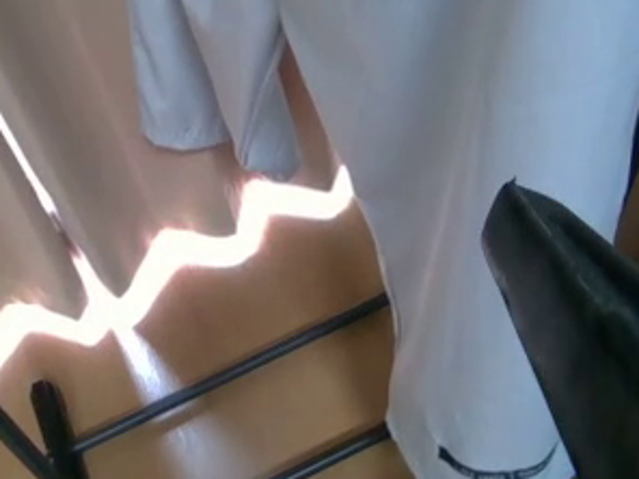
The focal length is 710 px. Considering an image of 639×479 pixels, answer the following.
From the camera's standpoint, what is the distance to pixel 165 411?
894mm

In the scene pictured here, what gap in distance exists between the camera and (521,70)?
0.277 meters

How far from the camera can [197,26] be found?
553 mm

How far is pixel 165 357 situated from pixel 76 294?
0.512 feet

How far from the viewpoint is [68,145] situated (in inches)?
31.05

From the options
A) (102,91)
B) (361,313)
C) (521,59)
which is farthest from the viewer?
(361,313)

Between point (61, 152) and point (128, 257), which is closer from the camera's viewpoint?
point (61, 152)

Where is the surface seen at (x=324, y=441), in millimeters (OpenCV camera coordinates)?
(3, 247, 877)

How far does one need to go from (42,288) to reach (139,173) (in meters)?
0.213

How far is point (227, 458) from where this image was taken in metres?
0.864

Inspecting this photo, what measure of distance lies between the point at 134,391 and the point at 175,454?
109 mm

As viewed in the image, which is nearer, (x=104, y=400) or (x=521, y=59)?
(x=521, y=59)

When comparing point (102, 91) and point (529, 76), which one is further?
point (102, 91)

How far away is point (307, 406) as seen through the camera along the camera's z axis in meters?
0.904

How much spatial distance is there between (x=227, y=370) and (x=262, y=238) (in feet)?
0.739

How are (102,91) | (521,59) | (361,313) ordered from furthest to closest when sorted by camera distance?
(361,313)
(102,91)
(521,59)

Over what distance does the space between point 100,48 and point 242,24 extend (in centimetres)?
29.2

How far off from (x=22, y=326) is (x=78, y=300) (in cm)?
9.8

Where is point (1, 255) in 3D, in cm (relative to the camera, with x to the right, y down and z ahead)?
(-41.7, 2.1, 86.5)

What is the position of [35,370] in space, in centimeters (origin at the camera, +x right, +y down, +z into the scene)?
(-40.2, 18.7, 94.4)

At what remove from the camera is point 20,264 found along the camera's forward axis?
34.74 inches

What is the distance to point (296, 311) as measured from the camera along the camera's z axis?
3.243 feet

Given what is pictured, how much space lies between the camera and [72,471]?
2.734 ft
